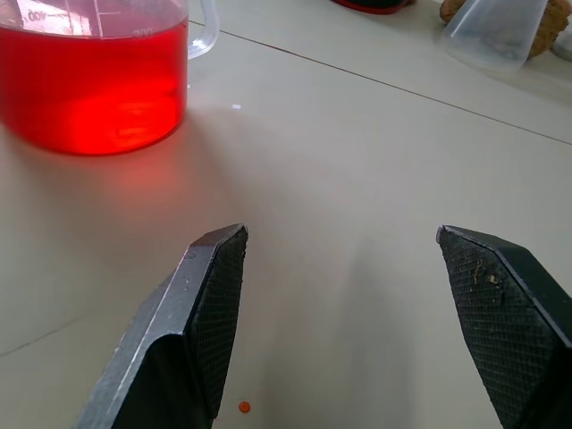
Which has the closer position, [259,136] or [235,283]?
[235,283]

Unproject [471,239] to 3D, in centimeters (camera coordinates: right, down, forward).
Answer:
(4.4, 0.6, 8.2)

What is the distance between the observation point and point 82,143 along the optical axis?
14.9cm

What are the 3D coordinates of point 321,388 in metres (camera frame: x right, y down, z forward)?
(0.011, 0.050, 0.101)

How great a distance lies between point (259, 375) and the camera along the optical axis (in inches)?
3.81

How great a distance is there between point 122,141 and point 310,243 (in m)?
0.10

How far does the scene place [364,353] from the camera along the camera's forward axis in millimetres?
112

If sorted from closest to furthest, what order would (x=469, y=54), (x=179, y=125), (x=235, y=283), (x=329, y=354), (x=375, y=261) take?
(x=235, y=283) → (x=329, y=354) → (x=375, y=261) → (x=179, y=125) → (x=469, y=54)

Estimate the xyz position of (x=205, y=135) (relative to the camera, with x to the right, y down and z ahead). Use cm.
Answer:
(-3.8, -3.9, 17.6)

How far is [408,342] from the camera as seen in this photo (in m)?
0.12

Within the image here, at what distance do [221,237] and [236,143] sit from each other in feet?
0.33

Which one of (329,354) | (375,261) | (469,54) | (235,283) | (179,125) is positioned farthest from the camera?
(469,54)

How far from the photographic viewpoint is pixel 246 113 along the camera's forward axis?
19.8 cm

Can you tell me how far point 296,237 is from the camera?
0.462 ft

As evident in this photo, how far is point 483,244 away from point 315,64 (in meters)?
0.21

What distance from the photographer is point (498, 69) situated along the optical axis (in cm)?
33.7

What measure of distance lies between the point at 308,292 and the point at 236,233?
0.04 metres

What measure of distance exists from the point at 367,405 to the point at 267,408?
0.099 feet

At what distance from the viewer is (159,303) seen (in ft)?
0.21

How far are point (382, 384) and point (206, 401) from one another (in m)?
0.06

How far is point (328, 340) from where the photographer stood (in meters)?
0.11

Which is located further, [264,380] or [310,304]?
[310,304]

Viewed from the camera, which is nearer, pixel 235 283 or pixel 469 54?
pixel 235 283
